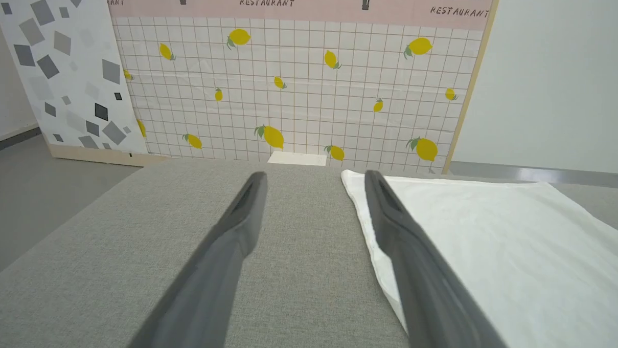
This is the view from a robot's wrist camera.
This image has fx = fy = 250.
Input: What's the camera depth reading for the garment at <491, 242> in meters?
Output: About 0.310 m.
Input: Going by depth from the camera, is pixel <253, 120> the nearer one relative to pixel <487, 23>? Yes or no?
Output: No.
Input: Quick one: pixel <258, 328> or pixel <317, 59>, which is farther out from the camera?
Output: Pixel <317, 59>.
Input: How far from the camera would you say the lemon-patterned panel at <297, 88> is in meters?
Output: About 0.889 m.
